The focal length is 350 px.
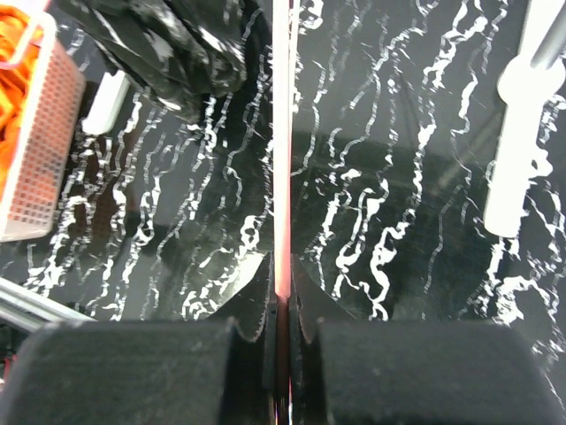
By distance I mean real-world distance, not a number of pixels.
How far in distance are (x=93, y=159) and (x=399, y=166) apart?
0.462m

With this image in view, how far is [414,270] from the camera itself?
39.7cm

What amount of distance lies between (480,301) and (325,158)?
0.803 feet

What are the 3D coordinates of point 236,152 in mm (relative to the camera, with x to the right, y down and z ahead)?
(-70, -89, 485)

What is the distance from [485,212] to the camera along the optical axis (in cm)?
38.7

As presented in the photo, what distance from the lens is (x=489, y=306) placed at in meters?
0.371

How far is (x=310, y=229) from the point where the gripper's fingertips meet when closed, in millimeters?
289

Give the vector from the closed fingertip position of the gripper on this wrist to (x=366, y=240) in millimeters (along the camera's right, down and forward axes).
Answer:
(98, 10, 268)

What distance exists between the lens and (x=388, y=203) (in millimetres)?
420

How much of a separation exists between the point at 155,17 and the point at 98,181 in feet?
0.980

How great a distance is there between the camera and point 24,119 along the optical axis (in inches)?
17.58

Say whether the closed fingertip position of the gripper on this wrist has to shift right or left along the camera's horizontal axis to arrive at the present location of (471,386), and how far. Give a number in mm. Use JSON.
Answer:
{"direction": "right", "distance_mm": 18}

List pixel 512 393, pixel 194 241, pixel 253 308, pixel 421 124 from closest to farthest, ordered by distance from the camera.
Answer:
pixel 512 393 < pixel 253 308 < pixel 421 124 < pixel 194 241

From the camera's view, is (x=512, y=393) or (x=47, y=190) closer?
(x=512, y=393)

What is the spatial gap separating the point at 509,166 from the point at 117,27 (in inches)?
16.46

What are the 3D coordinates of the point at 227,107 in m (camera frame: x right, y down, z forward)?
(-0.085, -0.158, 0.503)

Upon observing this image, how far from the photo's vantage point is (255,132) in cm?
48.4

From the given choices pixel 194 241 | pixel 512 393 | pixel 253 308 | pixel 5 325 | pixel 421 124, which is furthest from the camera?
pixel 5 325

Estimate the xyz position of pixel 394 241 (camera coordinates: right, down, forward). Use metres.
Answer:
(0.128, 0.029, 0.409)

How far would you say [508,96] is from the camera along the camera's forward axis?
39.9 centimetres

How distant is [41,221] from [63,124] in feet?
0.500

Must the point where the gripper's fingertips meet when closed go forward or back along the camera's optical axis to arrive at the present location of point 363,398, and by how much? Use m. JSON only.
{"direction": "back", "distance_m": 0.114}

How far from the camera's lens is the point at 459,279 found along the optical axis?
38.4 cm

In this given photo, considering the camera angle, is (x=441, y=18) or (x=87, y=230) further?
(x=87, y=230)

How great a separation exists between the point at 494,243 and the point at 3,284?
701mm

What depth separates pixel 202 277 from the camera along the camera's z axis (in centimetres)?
46.0

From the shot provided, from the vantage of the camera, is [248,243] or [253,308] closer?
[253,308]
